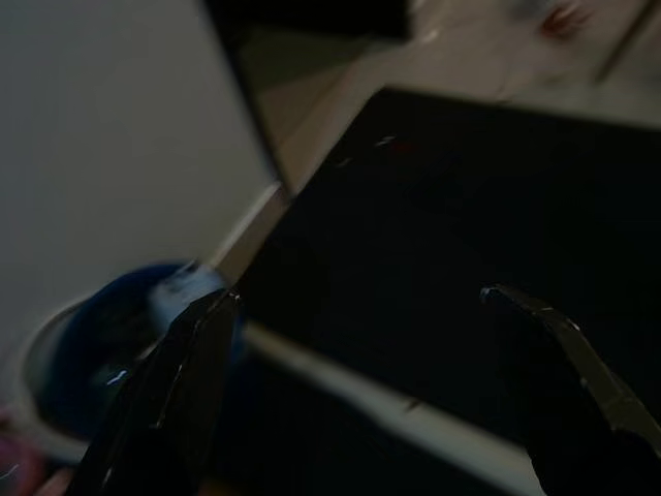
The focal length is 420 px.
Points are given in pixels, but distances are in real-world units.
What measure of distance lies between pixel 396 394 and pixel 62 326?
605 millimetres

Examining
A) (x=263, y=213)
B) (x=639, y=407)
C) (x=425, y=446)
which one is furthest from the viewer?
(x=263, y=213)

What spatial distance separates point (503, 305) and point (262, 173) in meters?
0.969

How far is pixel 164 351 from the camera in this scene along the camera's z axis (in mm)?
77

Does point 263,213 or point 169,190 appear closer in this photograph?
point 169,190

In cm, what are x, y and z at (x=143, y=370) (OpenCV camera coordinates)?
(-3.5, 2.2, 7.6)

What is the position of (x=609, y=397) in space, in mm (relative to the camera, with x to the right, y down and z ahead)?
(44, 24, 68)

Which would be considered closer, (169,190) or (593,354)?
(593,354)

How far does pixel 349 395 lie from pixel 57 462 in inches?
19.32

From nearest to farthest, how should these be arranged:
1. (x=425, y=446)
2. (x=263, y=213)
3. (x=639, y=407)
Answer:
(x=639, y=407), (x=425, y=446), (x=263, y=213)

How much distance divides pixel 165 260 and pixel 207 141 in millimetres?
255

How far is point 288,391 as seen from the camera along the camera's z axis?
86.7 cm

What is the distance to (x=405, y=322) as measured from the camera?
89.8 centimetres

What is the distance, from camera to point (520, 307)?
3.59 inches

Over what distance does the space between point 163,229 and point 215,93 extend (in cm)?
28.6

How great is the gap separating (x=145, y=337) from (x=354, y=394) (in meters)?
0.410

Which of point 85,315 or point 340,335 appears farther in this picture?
point 340,335

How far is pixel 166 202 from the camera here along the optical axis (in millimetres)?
806

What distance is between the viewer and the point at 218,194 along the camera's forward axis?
914 mm

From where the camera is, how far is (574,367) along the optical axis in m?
0.073

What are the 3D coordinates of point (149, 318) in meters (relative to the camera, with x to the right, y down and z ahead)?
(-0.315, 0.124, 0.713)

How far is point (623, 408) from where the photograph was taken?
0.216 ft

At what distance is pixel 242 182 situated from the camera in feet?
3.174
